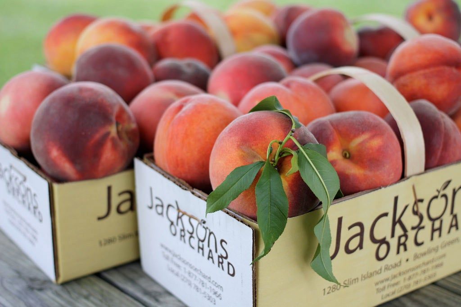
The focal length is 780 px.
I want to know how far the peach @ x=255, y=150 is from the camera. Use centimetres. -> roughly 52.1 centimeters
Exceeds 5 centimeters in width: the green leafy branch? Yes or no? -> yes
How far should the jaws open to grab the peach @ x=255, y=150? Use centimetres. -> roughly 7.4 centimeters
Do you know how wide the curved wooden handle @ x=395, y=110 is? Use centimetres. -> roughly 1.5 centimeters
